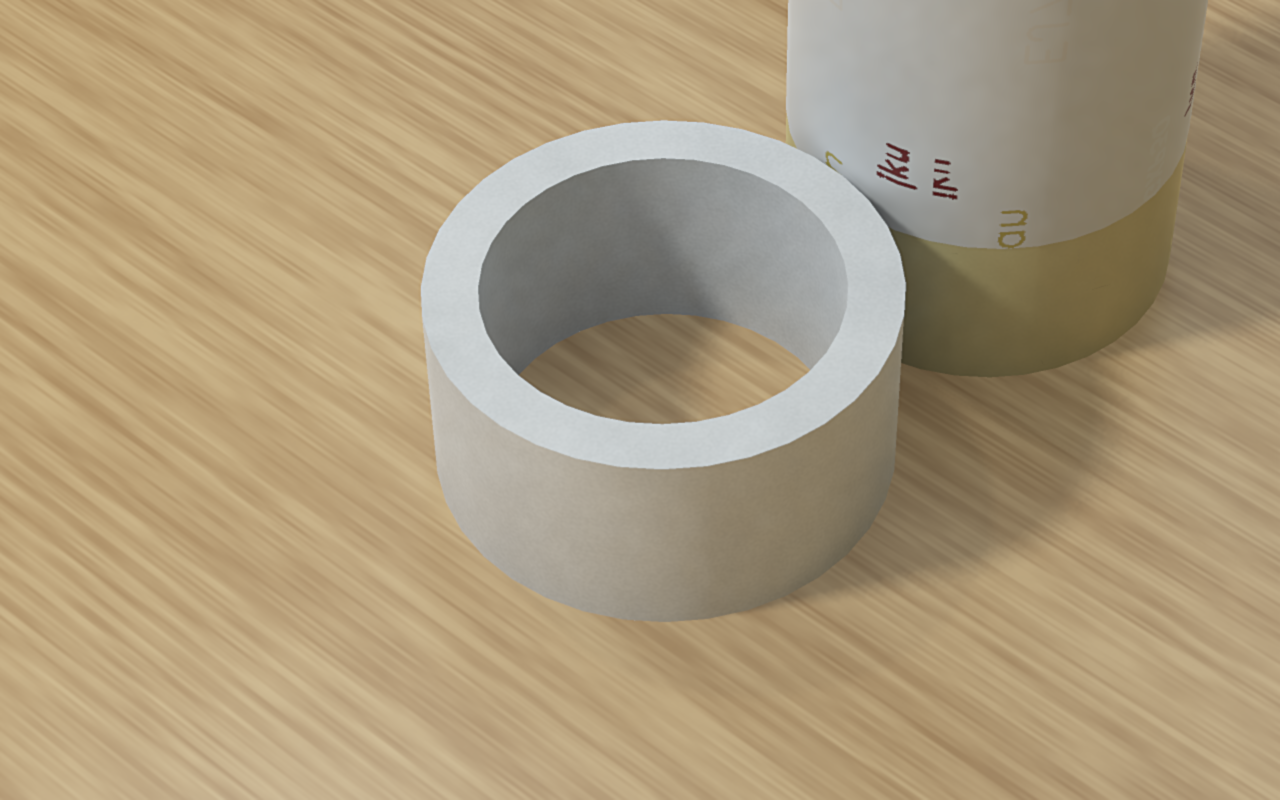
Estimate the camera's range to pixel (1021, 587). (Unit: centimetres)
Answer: roughly 66.9 centimetres
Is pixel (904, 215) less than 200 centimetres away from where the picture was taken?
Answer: yes
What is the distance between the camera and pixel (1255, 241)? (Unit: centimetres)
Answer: roughly 73.6 centimetres
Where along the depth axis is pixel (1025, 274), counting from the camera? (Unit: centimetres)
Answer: roughly 68.6 centimetres
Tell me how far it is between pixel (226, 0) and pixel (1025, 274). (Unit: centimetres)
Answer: roughly 22.7 centimetres
